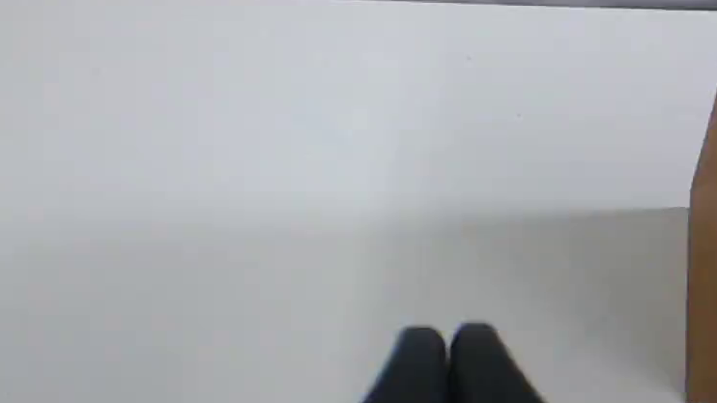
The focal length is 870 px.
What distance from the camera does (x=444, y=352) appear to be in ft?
0.353

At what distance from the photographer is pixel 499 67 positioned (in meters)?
0.563

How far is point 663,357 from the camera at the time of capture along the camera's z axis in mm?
355

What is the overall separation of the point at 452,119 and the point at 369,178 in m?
0.076

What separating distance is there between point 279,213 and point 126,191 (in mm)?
82

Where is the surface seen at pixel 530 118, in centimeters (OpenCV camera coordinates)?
(10.3, -4.9, 51.0)

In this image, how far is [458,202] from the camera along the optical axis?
44.5 cm

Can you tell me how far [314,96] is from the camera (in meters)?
0.537

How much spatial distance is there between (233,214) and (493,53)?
0.754 ft

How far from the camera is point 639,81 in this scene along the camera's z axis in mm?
542

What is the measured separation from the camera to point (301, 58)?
1.895 feet

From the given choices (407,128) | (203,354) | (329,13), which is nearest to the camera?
(203,354)

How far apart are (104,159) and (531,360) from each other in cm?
25.9

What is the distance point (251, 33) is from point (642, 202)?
11.82 inches

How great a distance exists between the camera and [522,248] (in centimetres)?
41.4

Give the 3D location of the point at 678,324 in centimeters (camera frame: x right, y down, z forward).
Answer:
(13.9, 5.3, 37.0)

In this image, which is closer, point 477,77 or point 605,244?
point 605,244

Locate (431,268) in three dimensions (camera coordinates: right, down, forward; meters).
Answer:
(0.034, 0.031, 0.406)

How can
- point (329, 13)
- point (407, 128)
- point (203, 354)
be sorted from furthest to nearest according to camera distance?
point (329, 13), point (407, 128), point (203, 354)

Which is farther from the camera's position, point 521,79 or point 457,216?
point 521,79

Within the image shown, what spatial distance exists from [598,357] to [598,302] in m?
0.034

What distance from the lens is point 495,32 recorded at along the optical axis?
23.74 inches

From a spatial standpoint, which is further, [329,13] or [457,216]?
[329,13]
